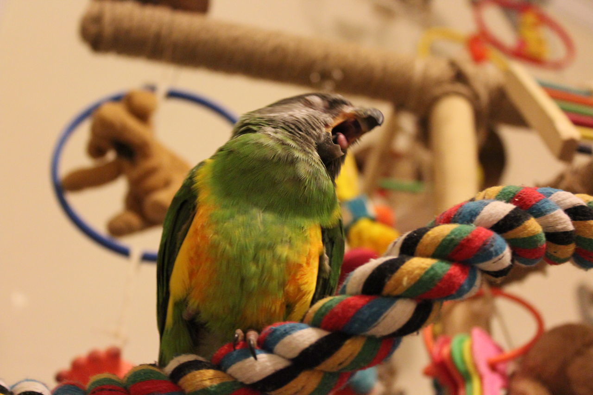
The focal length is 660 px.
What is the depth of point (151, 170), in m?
0.588
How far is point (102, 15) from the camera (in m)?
0.655
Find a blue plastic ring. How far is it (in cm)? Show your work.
Position in the image: (76, 124)
Edges: (69, 217), (181, 90)
Apparent size = sqrt((181 - 69)^2 + (217 - 90)^2) = 169 px
Real size: about 15.8 cm
Depth = focal length * real size / apparent size = 660 * 15.8 / 169 = 61.7 cm
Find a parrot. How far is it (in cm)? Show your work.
Position in the image: (256, 226)
Edges: (163, 366), (337, 95)
Apparent size = sqrt((337 - 163)^2 + (366 - 95)^2) = 322 px
Real size: about 19.2 cm
Depth = focal length * real size / apparent size = 660 * 19.2 / 322 = 39.4 cm
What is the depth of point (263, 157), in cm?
40.3
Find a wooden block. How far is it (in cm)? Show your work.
Position in the image: (541, 112)
Edges: (508, 62), (573, 154)
Apparent size = sqrt((573 - 508)^2 + (154 - 62)^2) = 113 px
Real size: about 9.1 cm
Depth = focal length * real size / apparent size = 660 * 9.1 / 113 = 53.2 cm
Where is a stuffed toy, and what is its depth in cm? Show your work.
Position in the image: (130, 162)
Edges: (118, 102), (143, 228)
Apparent size = sqrt((143 - 118)^2 + (228 - 102)^2) = 128 px
Real size: about 11.5 cm
Depth = focal length * real size / apparent size = 660 * 11.5 / 128 = 59.3 cm
